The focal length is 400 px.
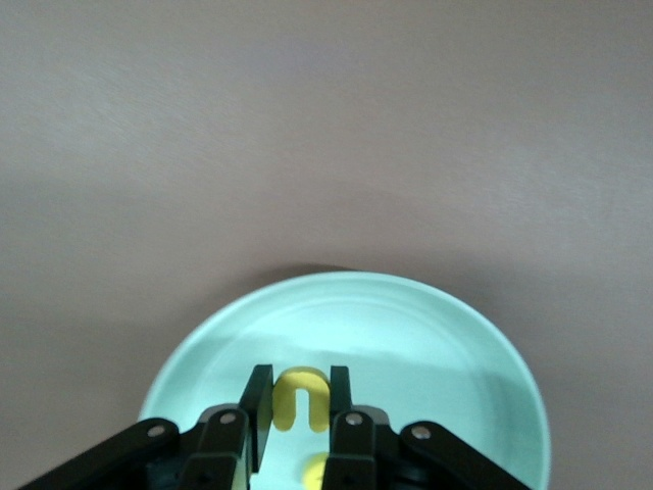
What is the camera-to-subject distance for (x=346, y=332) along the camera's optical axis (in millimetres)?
197

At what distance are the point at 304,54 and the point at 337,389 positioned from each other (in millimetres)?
149

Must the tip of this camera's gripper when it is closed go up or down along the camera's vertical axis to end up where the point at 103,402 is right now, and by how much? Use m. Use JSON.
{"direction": "down", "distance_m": 0.021}

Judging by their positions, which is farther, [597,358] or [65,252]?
[597,358]

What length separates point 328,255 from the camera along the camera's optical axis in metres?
0.20

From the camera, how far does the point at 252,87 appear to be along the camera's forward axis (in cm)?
18.7

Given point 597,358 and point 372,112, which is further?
point 597,358

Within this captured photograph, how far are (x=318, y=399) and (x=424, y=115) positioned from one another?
139 mm

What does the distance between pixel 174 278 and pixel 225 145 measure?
7.0 centimetres

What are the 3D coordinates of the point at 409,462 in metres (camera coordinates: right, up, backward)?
(0.021, -0.058, -0.105)

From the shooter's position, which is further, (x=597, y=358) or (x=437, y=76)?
(x=597, y=358)

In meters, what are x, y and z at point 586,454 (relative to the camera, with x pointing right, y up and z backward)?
(0.145, -0.117, -0.220)

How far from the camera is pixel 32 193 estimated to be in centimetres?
18.8

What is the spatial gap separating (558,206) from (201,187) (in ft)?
0.59

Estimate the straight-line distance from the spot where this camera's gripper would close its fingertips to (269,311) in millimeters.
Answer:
42

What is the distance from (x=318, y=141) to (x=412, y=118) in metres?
0.05

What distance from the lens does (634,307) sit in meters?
0.21

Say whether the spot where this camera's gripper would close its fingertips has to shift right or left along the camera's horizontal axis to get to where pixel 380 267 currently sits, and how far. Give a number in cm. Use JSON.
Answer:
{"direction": "right", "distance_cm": 3.7}

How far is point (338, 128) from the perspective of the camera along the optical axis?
191 mm

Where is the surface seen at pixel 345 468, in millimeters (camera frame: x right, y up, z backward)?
(4, -51, -90)

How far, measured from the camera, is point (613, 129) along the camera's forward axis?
7.77 inches

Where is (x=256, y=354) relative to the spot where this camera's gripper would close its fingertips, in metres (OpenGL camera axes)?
(-0.025, 0.006, -0.032)

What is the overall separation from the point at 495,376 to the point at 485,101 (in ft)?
0.44

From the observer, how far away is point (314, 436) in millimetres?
205

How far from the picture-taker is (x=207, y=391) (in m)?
0.19
